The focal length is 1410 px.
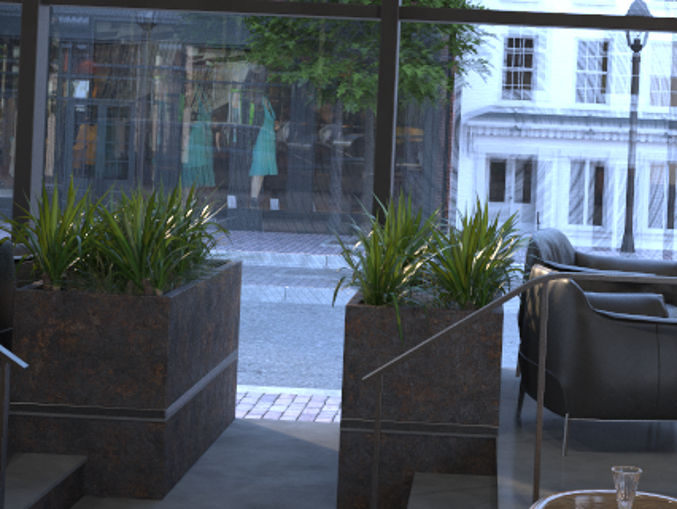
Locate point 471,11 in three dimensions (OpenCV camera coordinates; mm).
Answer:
(757, -1386, 7962)

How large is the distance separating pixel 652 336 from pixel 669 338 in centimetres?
8

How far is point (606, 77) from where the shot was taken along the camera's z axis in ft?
81.1

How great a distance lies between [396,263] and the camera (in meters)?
6.45

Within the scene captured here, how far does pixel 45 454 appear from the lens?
21.2 feet

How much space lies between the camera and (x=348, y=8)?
8.03 m

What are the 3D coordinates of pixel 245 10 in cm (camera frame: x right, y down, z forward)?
(-54, -140, 810)

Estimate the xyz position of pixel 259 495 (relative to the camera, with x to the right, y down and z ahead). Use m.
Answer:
(-0.35, 1.08, 6.57)

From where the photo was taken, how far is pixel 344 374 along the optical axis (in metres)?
6.31

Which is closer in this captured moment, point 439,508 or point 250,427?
point 439,508

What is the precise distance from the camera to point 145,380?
6405mm

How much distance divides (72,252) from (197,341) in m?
0.84

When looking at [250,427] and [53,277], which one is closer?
[53,277]

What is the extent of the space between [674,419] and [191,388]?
2355 mm

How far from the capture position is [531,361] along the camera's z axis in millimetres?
6202

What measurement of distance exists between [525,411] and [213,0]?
9.94 feet

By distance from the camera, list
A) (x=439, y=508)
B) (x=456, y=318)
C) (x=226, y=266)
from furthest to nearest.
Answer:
(x=226, y=266)
(x=456, y=318)
(x=439, y=508)

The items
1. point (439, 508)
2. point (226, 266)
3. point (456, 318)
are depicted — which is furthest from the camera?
point (226, 266)

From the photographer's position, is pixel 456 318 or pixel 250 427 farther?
pixel 250 427

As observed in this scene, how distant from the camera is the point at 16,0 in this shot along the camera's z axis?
8.23m

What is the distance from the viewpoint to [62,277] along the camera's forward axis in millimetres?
6470

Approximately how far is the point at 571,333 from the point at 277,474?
5.90 feet

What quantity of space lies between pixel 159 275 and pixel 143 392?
515 mm
